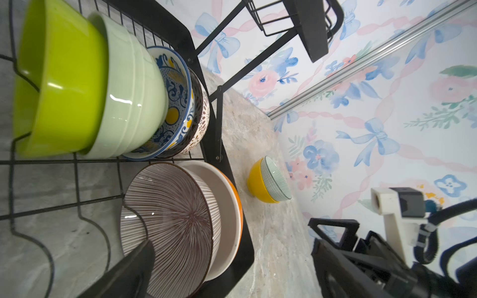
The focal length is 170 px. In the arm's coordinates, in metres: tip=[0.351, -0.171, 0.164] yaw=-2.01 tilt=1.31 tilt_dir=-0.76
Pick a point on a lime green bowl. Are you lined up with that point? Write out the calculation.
Lime green bowl: pixel (62, 77)
Where the gripper would land, going straight down: (124, 268)
Offset right in the picture ~ -0.107 m
Offset up in the picture ~ 0.067 m
Picture right, in the arm's axes = (cos(yaw), sin(yaw)) = (cos(-2.01), sin(-2.01)) = (-0.425, -0.905)
Picture up, in the arm's axes = (-sin(yaw), cos(yaw)) = (0.905, -0.425)
Move = offset right * picture right + offset up * picture up = -0.107 * (-0.425, -0.905) + 0.067 * (0.905, -0.425) = (0.106, 0.068) m
Goal = tip + move = (0.351, -0.171) + (0.106, 0.068) = (0.457, -0.103) m
Length of the move = sqrt(0.106**2 + 0.068**2) = 0.126 m
Lined up (within 0.02 m)? 0.126 >= 0.02, so no
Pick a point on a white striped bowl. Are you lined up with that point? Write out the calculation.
White striped bowl: pixel (175, 227)
Where the gripper would land, going straight down: (124, 268)
Offset right in the picture ~ 0.021 m
Offset up in the picture ~ 0.034 m
Picture right, in the arm's axes = (cos(yaw), sin(yaw)) = (cos(-2.01), sin(-2.01)) = (-0.425, -0.905)
Picture up, in the arm's axes = (-sin(yaw), cos(yaw)) = (0.905, -0.425)
Move = offset right * picture right + offset up * picture up = 0.021 * (-0.425, -0.905) + 0.034 * (0.905, -0.425) = (0.022, -0.033) m
Goal = tip + move = (0.351, -0.171) + (0.022, -0.033) = (0.373, -0.204) m
Length of the move = sqrt(0.022**2 + (-0.033)**2) = 0.040 m
Lined up (within 0.02 m)? 0.040 >= 0.02, so no
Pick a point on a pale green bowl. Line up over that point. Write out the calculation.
Pale green bowl: pixel (131, 97)
Where the gripper would land, going straight down: (124, 268)
Offset right in the picture ~ -0.075 m (measured parallel to the ground, though from here the point appears right of the landing spot)
Offset up in the picture ~ 0.083 m
Picture right, in the arm's axes = (cos(yaw), sin(yaw)) = (cos(-2.01), sin(-2.01)) = (-0.425, -0.905)
Picture up, in the arm's axes = (-sin(yaw), cos(yaw)) = (0.905, -0.425)
Move = offset right * picture right + offset up * picture up = -0.075 * (-0.425, -0.905) + 0.083 * (0.905, -0.425) = (0.107, 0.033) m
Goal = tip + move = (0.351, -0.171) + (0.107, 0.033) = (0.458, -0.138) m
Length of the move = sqrt(0.107**2 + 0.033**2) = 0.112 m
Lined up before moving (within 0.02 m)? 0.112 >= 0.02, so no
